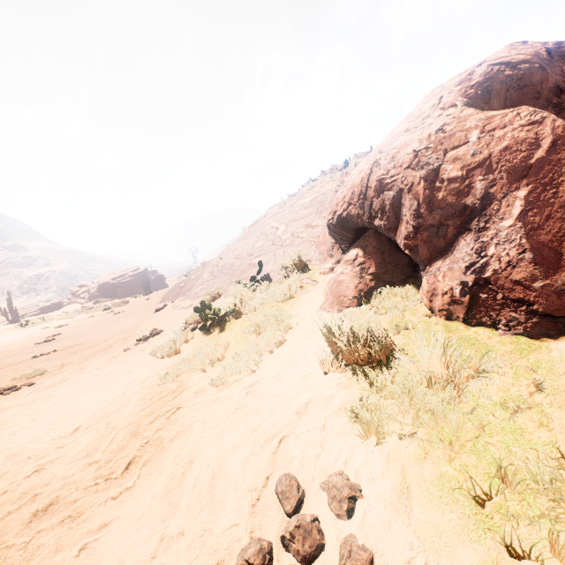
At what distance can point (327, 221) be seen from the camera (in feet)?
13.5

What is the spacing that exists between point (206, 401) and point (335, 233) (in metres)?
2.89

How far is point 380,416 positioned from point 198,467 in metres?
1.30

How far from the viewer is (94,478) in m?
2.23

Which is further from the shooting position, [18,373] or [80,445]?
[18,373]

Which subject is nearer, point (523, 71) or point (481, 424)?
point (481, 424)

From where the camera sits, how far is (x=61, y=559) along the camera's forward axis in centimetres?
159

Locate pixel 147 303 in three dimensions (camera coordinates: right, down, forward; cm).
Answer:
(-858, 132, 1800)

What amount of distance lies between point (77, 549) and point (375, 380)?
2.10 meters

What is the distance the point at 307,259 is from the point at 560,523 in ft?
15.3

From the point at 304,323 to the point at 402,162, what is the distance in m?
2.09

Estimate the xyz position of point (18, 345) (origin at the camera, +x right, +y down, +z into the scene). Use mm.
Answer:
(-11092, 2648, 11852)

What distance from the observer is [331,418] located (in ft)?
6.46

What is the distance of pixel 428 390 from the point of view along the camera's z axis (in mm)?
1722

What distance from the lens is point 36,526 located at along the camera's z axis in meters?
1.92

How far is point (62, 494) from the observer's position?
6.93ft

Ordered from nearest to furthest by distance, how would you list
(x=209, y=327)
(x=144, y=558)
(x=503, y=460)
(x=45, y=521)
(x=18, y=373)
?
(x=503, y=460)
(x=144, y=558)
(x=45, y=521)
(x=209, y=327)
(x=18, y=373)

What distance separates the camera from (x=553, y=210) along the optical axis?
197 cm

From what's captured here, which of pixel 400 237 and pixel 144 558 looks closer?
pixel 144 558

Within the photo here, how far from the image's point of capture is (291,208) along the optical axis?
9.81 m

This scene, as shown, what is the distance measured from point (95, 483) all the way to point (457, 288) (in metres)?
3.22

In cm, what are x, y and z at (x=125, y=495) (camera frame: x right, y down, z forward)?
(-108, 147, 195)

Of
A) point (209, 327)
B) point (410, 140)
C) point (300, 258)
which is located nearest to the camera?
point (410, 140)
